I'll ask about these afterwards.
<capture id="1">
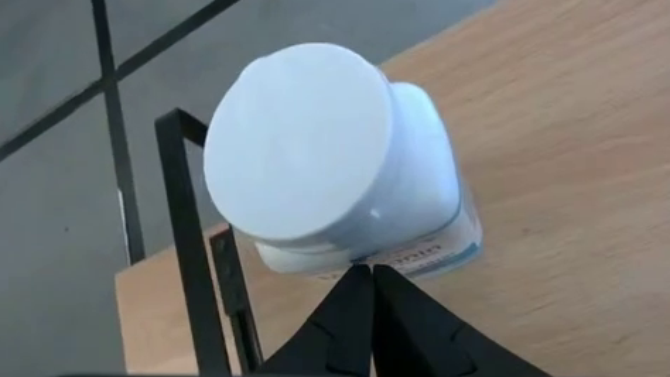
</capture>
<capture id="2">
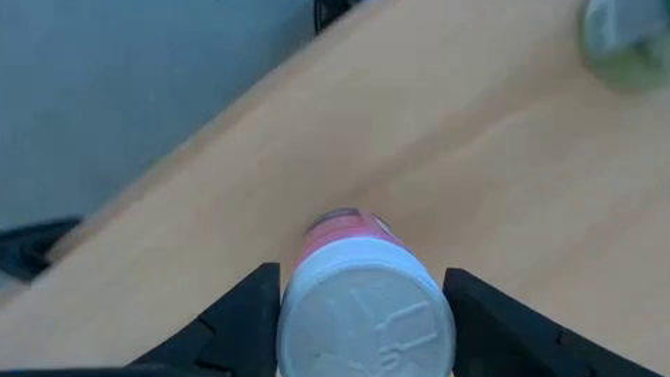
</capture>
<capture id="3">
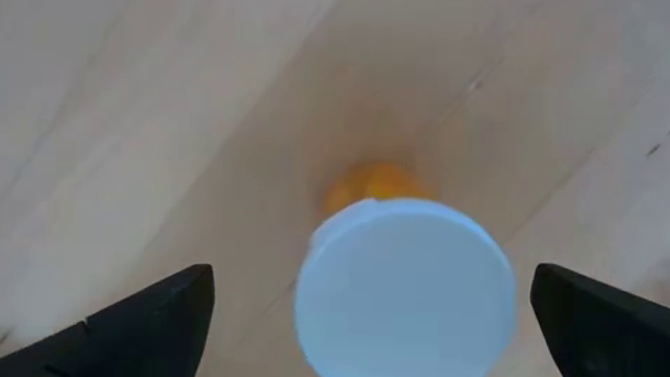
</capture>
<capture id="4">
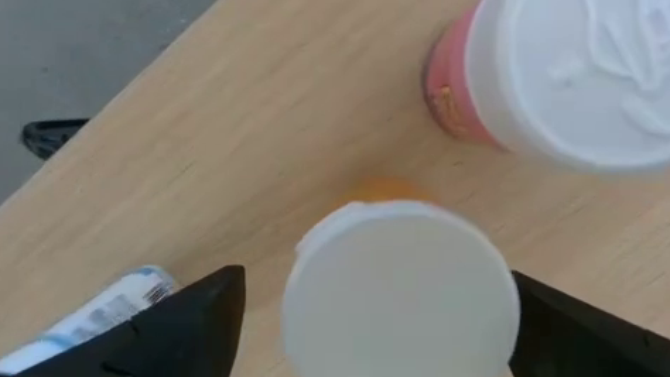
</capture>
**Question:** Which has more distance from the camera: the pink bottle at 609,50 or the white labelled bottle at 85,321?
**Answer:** The white labelled bottle

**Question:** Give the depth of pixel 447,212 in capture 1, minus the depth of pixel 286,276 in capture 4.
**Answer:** -57 mm

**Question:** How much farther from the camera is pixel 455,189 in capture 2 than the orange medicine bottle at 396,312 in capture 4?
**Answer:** 99 mm

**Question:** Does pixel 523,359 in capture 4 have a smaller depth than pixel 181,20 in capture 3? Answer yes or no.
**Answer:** Yes

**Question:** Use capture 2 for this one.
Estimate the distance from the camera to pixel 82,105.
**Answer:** 1030 mm

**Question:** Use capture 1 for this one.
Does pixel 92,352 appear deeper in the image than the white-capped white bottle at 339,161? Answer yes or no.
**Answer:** Yes

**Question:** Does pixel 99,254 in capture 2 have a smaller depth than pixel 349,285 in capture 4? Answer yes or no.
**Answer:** No

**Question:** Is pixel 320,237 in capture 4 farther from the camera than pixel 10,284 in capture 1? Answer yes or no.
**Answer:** No

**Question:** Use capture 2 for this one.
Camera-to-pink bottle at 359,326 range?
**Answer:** 91 mm

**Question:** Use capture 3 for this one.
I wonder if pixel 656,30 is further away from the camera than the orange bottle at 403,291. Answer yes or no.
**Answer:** Yes

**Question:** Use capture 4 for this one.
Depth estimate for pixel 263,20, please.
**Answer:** 136 mm

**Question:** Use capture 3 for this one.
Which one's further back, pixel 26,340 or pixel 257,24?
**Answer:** Pixel 26,340

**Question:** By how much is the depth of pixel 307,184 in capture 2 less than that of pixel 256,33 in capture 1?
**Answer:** 1165 mm

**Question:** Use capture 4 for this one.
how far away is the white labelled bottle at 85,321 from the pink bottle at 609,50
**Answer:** 119 mm

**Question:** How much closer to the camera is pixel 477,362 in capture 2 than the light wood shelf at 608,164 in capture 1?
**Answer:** 50 mm

